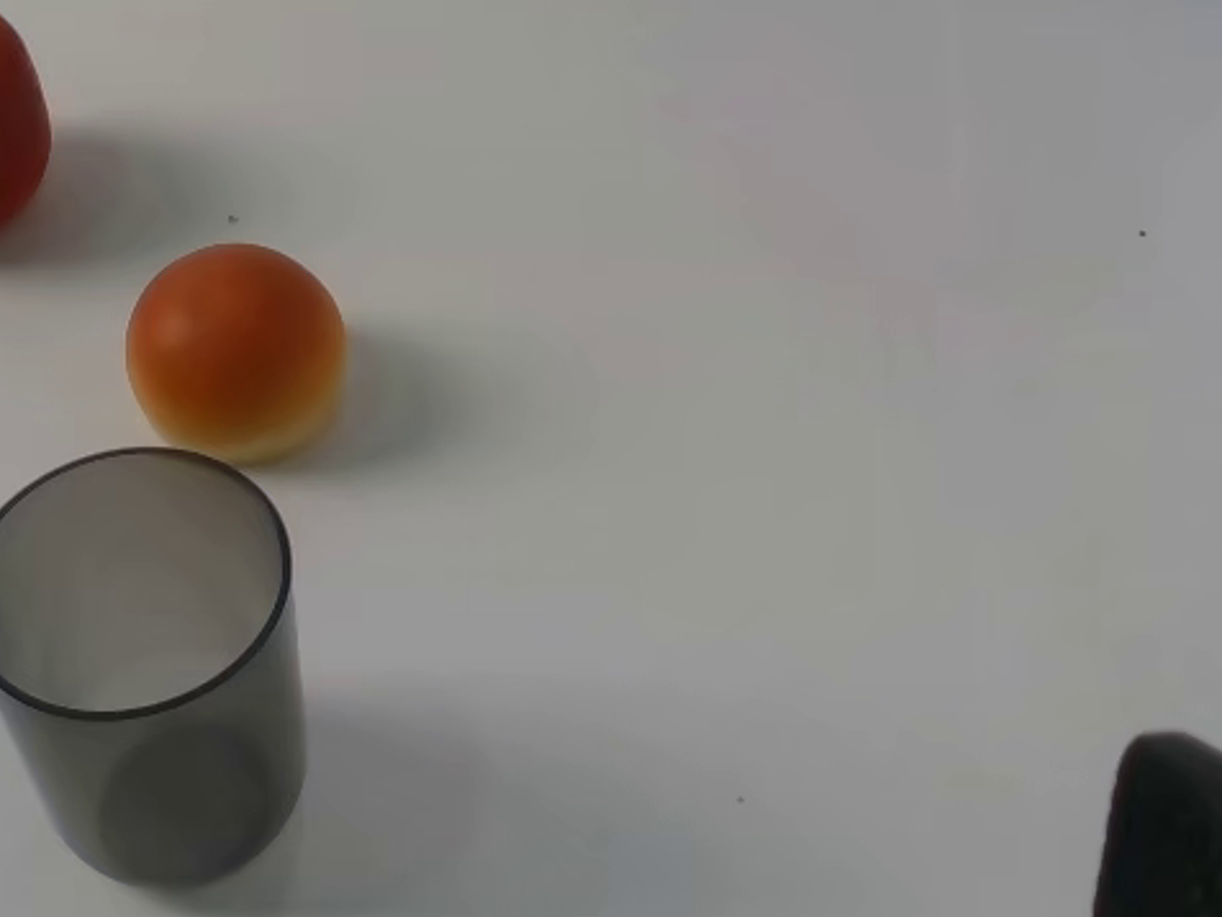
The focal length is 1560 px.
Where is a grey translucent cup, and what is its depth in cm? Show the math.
Location: (139, 653)
Endpoints: (113, 449), (151, 884)
Apparent size = √((151 − 113)² + (884 − 449)²) = 437 px
True size ≈ 10.5 cm
Distance from the camera = focal length × true size ÷ apparent size = 1560 × 10.5 ÷ 437 = 37.5 cm
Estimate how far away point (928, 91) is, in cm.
58.3
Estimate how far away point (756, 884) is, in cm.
38.6
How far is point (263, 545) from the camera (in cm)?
34.3
